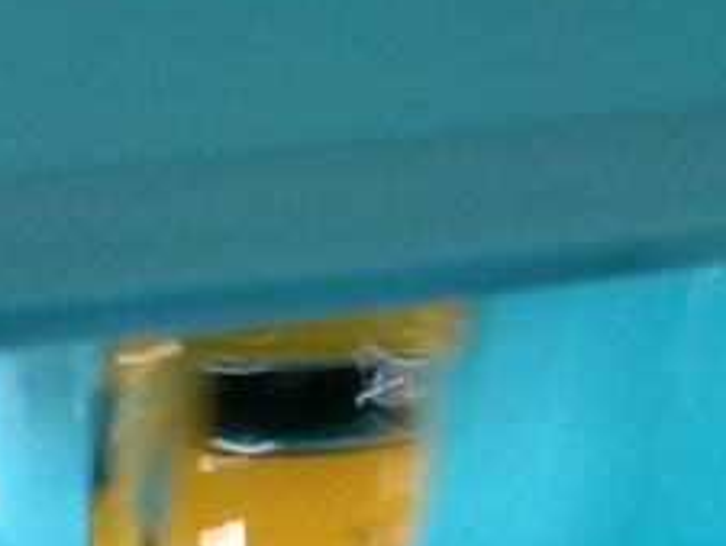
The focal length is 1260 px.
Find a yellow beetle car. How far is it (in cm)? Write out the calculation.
Position in the image: (246, 486)
Opposite edges: (91, 507), (427, 465)
Size in the image = sqrt((427 - 91)^2 + (507 - 465)^2) = 339 px
Real size ≈ 4.9 cm
Depth = focal length * real size / size in the image = 1260 * 4.9 / 339 = 18.2 cm
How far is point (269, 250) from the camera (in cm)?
7.2
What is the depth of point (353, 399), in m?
0.165
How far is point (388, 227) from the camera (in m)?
0.074
